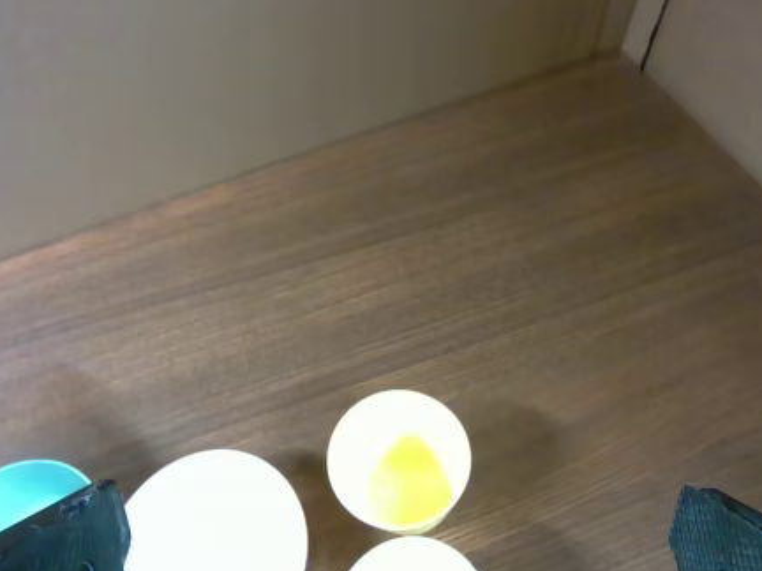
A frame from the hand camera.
> hmm, the light blue bowl at pixel (25, 485)... left of my hand or right?
left
> How far ahead of the fingertips, in the direction they point, is the light blue bowl at pixel (25, 485)?
roughly 8.2in
